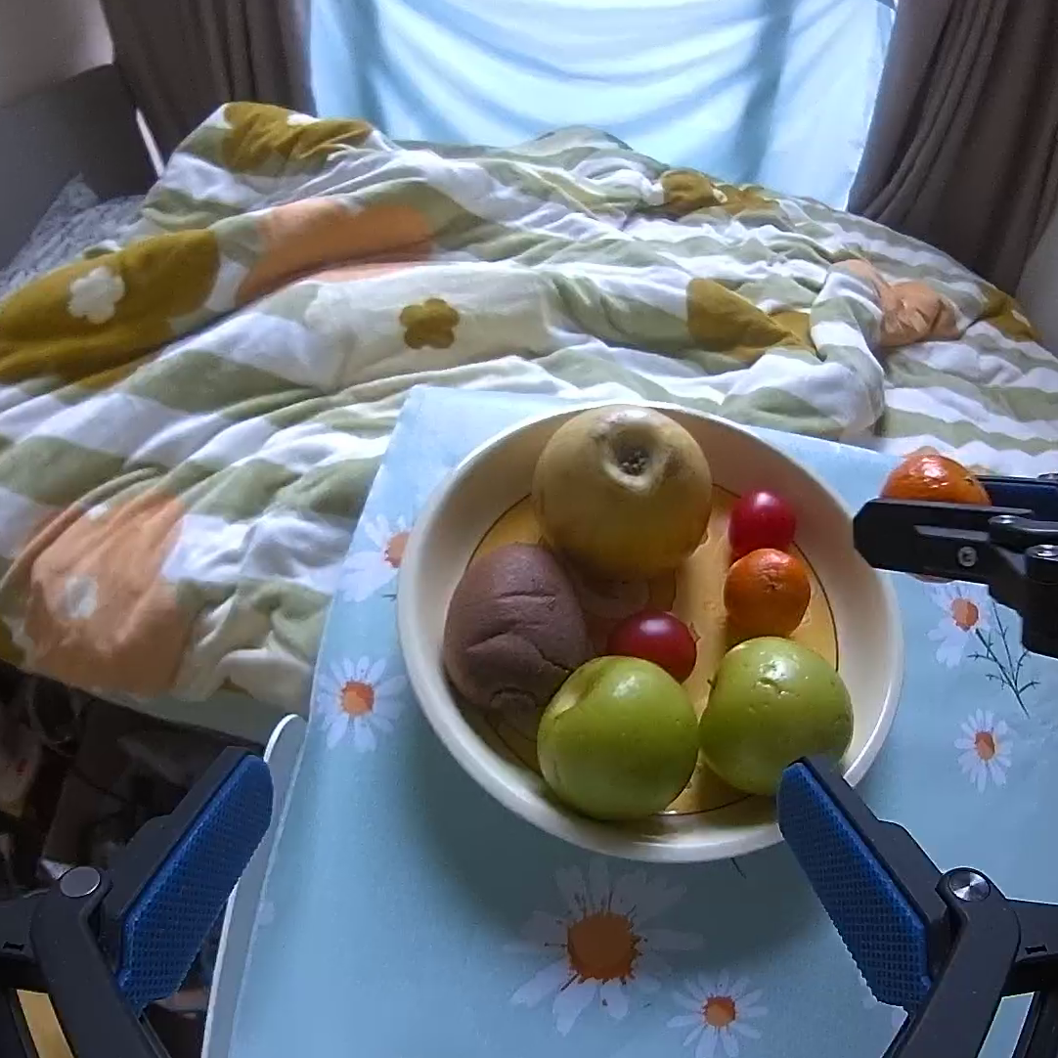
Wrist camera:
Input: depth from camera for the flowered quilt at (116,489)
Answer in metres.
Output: ~0.522 m.
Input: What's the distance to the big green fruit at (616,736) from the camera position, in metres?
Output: ~0.168 m.
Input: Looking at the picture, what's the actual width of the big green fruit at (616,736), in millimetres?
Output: ~49 mm.
